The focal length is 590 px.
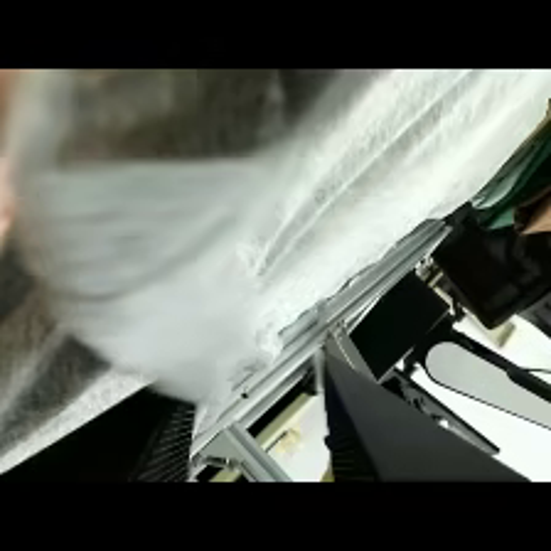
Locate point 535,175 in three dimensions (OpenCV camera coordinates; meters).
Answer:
(0.397, -0.156, 0.842)

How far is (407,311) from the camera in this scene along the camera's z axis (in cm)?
74.9

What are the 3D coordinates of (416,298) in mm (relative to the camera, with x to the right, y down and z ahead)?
(204, 18, 751)

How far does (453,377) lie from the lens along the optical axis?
0.78 metres

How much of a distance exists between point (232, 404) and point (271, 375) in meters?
0.06

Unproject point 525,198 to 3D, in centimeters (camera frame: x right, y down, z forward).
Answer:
(39.5, -12.8, 87.0)

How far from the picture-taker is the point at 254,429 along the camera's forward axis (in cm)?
81.5

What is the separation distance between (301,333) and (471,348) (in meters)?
0.28

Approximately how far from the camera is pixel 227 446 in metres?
0.49

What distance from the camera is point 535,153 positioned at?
2.707ft

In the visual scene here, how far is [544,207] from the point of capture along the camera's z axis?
0.86m

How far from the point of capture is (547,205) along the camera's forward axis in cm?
85.1

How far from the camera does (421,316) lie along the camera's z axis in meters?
0.74

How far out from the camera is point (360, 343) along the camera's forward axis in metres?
0.79
